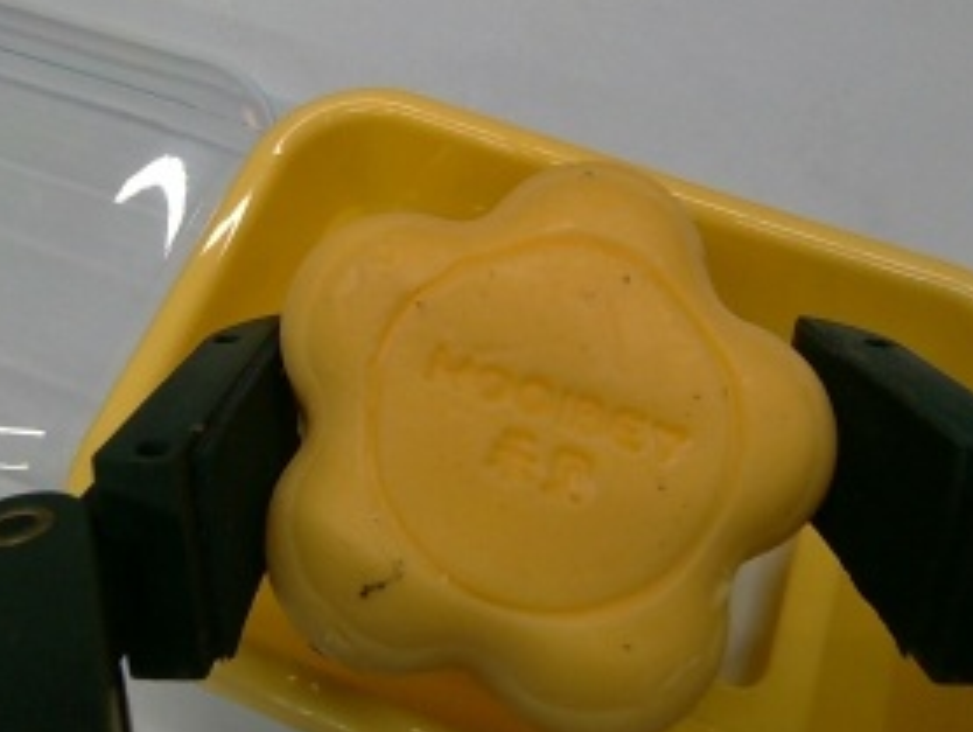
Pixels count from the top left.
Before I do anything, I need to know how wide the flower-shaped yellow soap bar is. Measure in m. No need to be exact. 0.05
